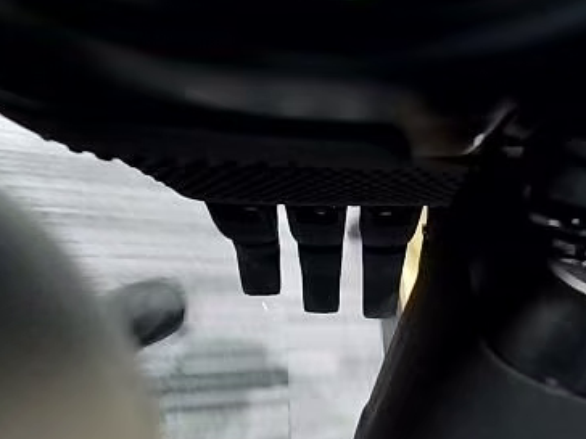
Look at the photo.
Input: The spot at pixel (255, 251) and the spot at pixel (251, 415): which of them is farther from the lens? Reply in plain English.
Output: Probably the spot at pixel (251, 415).
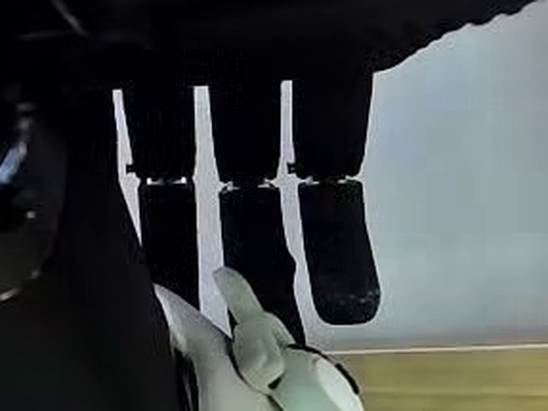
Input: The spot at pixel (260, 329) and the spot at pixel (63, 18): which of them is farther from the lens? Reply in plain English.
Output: Probably the spot at pixel (260, 329).
